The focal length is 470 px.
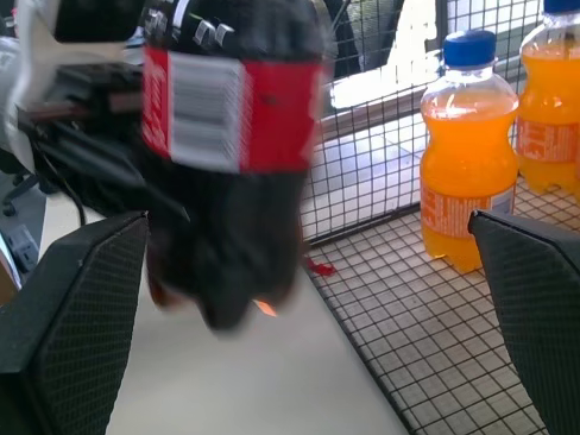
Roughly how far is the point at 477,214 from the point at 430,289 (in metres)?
0.251

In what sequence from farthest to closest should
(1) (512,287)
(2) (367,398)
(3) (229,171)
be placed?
(2) (367,398) > (3) (229,171) > (1) (512,287)

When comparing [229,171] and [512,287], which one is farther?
[229,171]

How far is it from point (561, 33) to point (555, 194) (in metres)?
0.129

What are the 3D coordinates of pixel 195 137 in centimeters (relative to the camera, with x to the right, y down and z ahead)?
(-2.7, -2.3, 13.2)

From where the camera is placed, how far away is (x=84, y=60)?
0.193m

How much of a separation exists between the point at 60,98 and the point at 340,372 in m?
0.223

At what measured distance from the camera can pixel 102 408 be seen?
74mm

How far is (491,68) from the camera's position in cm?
29.6

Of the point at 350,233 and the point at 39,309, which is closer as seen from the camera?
the point at 39,309

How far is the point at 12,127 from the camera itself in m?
0.192

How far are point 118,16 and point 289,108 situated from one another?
105 millimetres

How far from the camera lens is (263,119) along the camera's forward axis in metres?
0.129

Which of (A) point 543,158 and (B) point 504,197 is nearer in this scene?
(B) point 504,197

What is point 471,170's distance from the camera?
31.2 centimetres

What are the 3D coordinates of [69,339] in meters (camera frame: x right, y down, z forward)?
(-0.030, 0.017, 0.063)

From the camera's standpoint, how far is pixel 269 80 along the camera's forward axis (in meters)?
0.124

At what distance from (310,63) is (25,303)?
0.094m

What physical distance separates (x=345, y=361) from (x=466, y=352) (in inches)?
2.91

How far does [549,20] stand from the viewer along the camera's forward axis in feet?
1.193

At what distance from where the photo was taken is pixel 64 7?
17.1 centimetres

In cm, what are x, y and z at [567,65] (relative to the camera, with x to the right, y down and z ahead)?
(21.0, -11.5, 35.6)

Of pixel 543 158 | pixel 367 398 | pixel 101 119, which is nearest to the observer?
pixel 101 119
